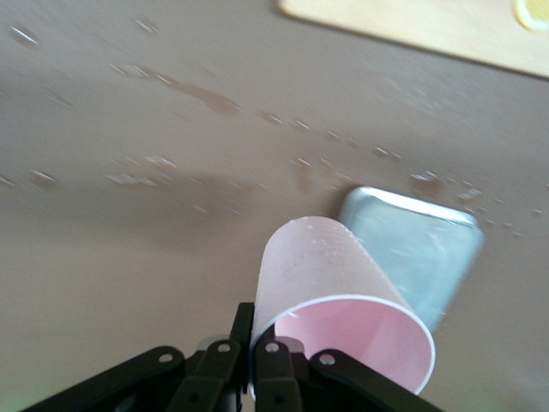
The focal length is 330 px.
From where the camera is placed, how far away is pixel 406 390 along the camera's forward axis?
95 mm

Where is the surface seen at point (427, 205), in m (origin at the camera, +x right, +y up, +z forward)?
(0.150, 0.004, 0.331)

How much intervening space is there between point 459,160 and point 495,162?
42 mm

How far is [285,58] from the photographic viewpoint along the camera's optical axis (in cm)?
29.6

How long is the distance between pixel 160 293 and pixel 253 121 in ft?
0.71

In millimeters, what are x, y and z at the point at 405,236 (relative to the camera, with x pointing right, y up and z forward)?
(127, -27, 329)

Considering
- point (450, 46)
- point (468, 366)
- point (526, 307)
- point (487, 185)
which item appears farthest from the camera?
point (468, 366)

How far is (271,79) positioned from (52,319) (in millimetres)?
353

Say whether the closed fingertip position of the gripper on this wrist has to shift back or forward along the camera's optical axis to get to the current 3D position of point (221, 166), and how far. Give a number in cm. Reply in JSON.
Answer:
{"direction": "forward", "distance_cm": 16.2}

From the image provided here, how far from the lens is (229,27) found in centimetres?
28.3

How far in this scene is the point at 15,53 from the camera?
274mm

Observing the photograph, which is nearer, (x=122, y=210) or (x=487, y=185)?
(x=122, y=210)

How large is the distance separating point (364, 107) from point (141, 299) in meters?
0.31

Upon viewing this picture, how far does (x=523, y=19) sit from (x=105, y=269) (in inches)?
18.40

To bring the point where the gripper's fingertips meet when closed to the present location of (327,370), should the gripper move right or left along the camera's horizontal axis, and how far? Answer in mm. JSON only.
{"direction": "right", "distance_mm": 26}

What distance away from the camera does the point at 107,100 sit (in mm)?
294

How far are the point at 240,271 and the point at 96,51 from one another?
0.822 feet

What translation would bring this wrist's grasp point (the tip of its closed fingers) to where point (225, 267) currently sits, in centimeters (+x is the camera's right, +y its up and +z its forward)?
(-4.7, -0.1, 20.4)

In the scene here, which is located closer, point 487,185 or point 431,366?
point 431,366

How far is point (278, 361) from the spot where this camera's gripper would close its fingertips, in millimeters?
58

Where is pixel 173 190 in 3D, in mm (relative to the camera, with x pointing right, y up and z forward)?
(-103, 19, 330)

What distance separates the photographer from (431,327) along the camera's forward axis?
38.8 centimetres

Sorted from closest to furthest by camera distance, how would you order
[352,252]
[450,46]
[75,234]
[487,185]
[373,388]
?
[373,388] < [352,252] < [450,46] < [75,234] < [487,185]

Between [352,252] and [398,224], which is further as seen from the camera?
[398,224]

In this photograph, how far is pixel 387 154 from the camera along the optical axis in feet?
1.11

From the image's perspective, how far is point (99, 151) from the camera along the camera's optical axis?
0.31m

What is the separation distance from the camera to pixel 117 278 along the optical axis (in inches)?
14.17
